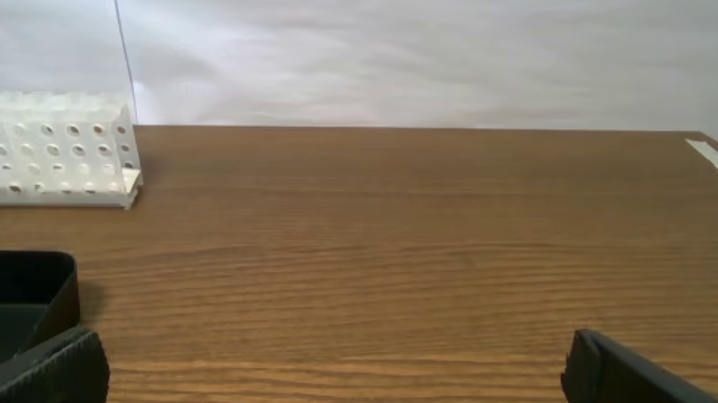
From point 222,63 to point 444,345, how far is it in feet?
1.397

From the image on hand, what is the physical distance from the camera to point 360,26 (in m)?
0.571

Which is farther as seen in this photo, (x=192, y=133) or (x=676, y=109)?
(x=676, y=109)

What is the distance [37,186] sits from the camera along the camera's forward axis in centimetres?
42.4

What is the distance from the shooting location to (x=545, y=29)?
0.597m

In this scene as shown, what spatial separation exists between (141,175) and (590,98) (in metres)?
0.573

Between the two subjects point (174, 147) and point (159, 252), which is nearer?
point (159, 252)

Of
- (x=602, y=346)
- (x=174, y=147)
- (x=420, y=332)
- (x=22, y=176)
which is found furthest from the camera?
(x=174, y=147)

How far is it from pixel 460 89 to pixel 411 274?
32.6 centimetres

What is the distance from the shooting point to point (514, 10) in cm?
58.1

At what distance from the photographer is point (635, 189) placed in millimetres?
539

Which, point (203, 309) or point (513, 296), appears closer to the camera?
point (203, 309)

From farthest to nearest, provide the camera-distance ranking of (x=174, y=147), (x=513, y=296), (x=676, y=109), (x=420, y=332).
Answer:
(x=676, y=109) > (x=174, y=147) > (x=513, y=296) > (x=420, y=332)

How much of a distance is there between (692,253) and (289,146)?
0.424 metres

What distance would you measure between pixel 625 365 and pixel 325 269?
315mm

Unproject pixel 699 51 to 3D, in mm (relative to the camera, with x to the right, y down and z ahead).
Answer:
(436, -192, 634)

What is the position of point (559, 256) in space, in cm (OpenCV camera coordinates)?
(17.5, 4.8, 42.3)

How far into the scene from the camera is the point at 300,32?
0.566 m

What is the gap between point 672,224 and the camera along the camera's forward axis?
0.482 m

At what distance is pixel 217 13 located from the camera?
54.3 centimetres

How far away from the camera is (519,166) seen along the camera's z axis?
22.42 inches

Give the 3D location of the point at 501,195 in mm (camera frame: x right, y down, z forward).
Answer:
(149, -6, 509)

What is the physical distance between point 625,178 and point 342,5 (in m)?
0.381
